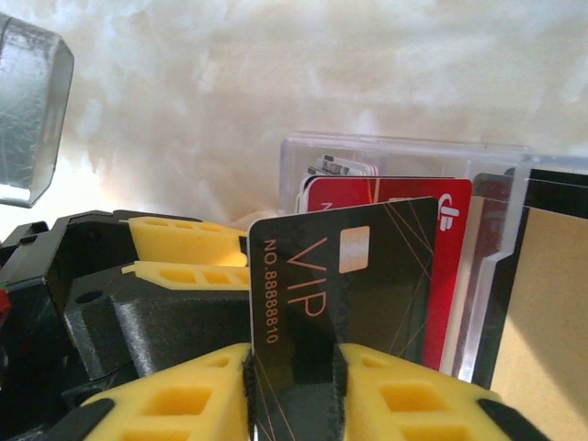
The lateral move that lines the hand up with the dark red card at (325, 193) is 0.8 centimetres to the right.
The axial distance from the jaws to the dark red card at (325, 193) is 1.9 centimetres.
